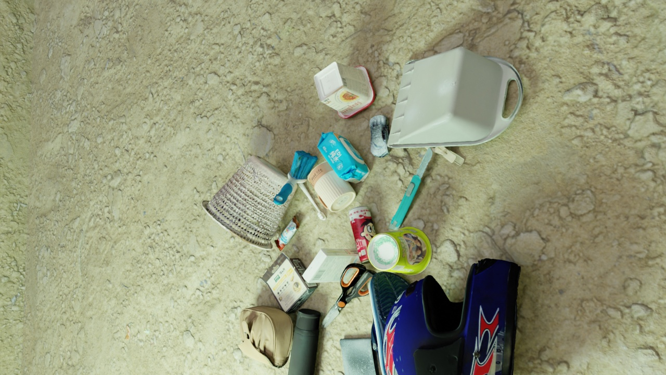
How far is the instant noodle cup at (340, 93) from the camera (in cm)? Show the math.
Edge pixels: (316, 89), (373, 89)
Real size ≈ 14.3 cm
Size in pixels = 373 - 316 = 57 px
Focal length ≈ 480 px
Depth = focal length × real size / size in pixels = 480 × 14.3 / 57 = 120.4 cm
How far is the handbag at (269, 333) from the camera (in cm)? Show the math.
Edge pixels: (265, 305), (265, 364)
Real size ≈ 15.6 cm
Size in pixels = 364 - 305 = 59 px
Depth = focal length × real size / size in pixels = 480 × 15.6 / 59 = 126.9 cm
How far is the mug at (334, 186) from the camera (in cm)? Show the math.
Edge pixels: (311, 169), (348, 206)
Real size ≈ 13.2 cm
Size in pixels = √((348 - 311)² + (206 - 169)²) = 52 px
Depth = focal length × real size / size in pixels = 480 × 13.2 / 52 = 121.8 cm
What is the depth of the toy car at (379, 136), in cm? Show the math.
Edge pixels: (378, 114), (380, 157)
Real size ≈ 10.4 cm
Size in pixels = √((380 - 378)² + (157 - 114)²) = 43 px
Depth = focal length × real size / size in pixels = 480 × 10.4 / 43 = 116.1 cm
